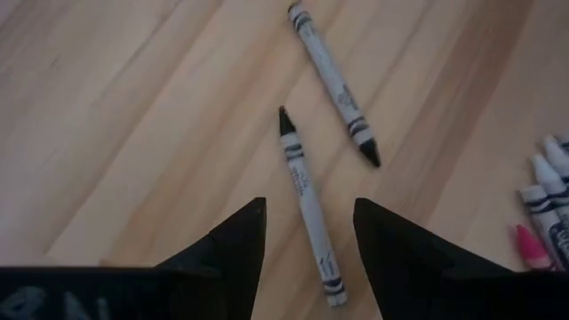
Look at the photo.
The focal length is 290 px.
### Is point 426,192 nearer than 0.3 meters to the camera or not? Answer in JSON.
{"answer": true}

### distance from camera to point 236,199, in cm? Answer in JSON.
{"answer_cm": 13.2}

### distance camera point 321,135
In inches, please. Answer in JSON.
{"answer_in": 5.4}

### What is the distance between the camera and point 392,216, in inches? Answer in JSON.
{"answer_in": 3.5}

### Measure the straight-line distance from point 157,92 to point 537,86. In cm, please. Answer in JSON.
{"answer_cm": 19.1}

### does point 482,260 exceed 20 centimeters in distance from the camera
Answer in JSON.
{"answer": false}

